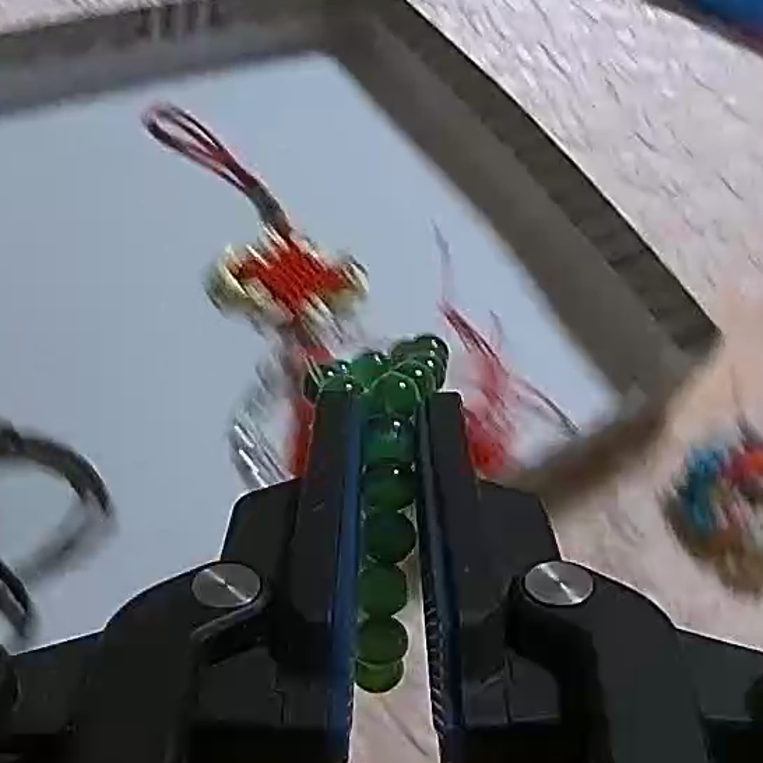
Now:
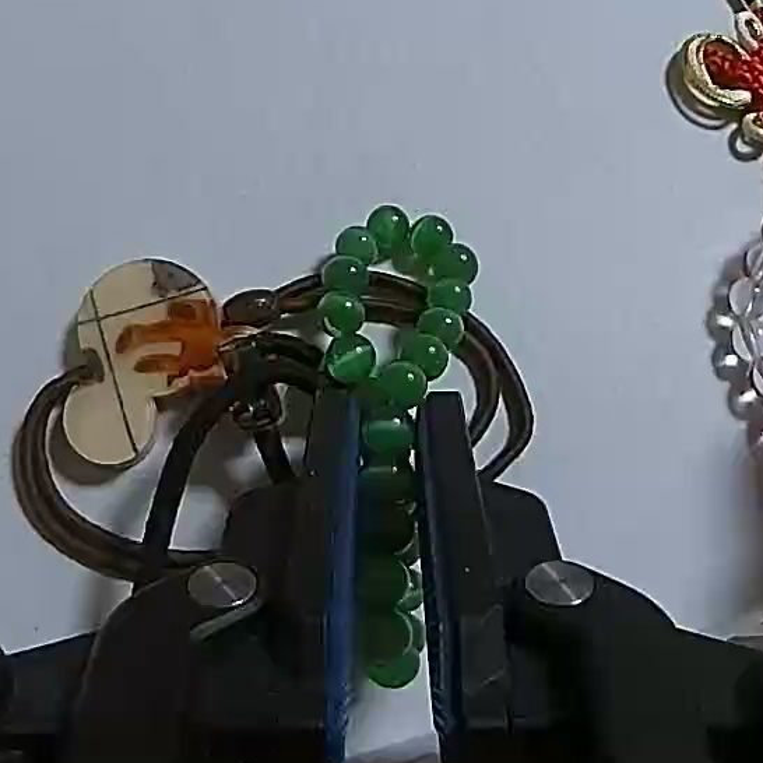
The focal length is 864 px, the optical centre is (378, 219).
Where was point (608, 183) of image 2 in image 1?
[160, 360]
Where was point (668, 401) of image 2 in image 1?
[202, 488]
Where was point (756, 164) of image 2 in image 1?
[270, 329]
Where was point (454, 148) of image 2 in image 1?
[60, 352]
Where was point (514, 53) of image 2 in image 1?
[101, 286]
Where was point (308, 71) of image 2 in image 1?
out of view
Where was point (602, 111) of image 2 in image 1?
[158, 314]
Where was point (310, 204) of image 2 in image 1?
out of view
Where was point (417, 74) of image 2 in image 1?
[37, 309]
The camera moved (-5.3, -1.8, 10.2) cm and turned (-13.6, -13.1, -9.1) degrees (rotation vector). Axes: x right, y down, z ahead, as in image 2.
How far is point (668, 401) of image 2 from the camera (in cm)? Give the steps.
In image 1: (202, 488)
Lens distortion: too large to triangulate
Depth by eye ≈ 14.5 cm
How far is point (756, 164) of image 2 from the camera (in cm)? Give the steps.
In image 1: (270, 329)
Lens distortion: too large to triangulate
Depth by eye ≈ 17.4 cm
